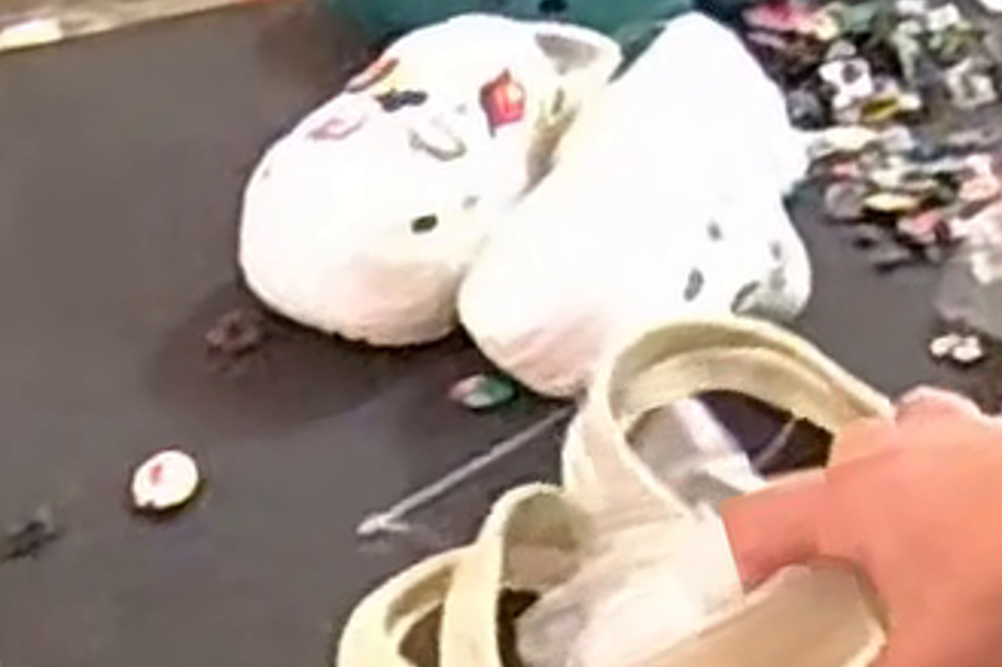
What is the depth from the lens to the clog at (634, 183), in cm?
92.0
